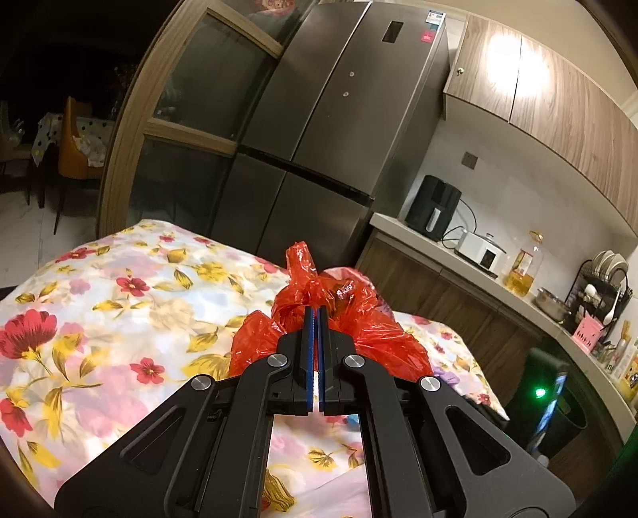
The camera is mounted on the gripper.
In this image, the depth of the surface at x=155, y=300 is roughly 22.7 centimeters.
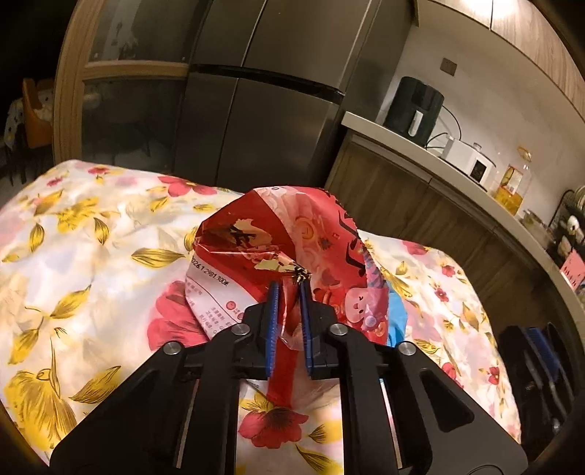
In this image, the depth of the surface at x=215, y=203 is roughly 24.6 centimeters.
